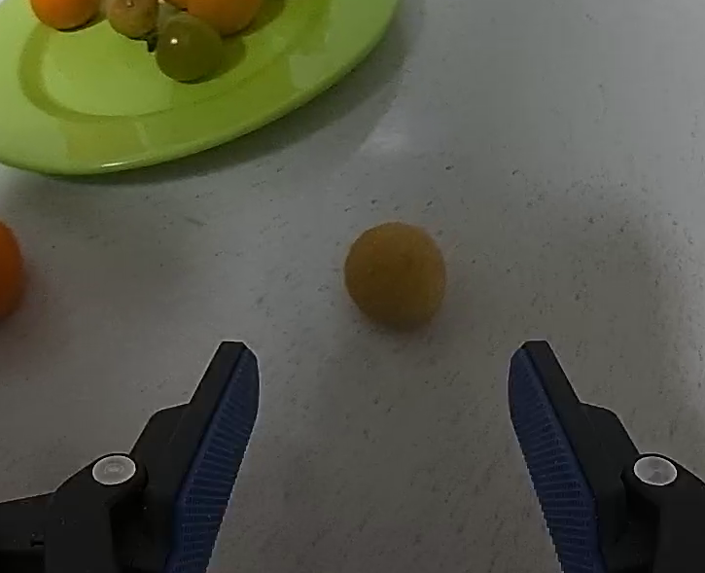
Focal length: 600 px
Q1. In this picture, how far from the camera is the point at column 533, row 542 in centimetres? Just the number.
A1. 13.2

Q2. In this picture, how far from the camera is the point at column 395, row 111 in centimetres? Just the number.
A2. 21.4

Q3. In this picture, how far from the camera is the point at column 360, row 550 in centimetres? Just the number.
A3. 13.5

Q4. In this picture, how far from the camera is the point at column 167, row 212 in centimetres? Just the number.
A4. 19.5

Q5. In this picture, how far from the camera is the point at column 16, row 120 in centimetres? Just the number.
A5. 20.9

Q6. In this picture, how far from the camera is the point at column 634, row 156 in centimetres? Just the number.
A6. 19.3

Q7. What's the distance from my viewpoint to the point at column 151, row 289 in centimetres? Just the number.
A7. 17.9

